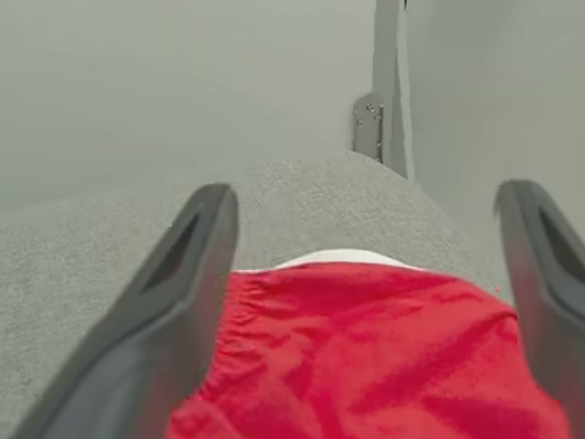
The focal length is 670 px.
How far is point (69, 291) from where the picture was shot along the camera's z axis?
0.871 ft

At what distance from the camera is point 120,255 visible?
0.282 meters

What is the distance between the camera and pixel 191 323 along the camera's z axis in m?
0.085

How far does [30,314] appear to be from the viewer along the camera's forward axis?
0.256 meters

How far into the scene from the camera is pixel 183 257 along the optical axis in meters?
0.091

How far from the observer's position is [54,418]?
70 millimetres

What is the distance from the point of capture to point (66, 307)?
25.9 cm

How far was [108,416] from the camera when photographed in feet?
0.234

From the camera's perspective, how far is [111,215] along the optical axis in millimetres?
298
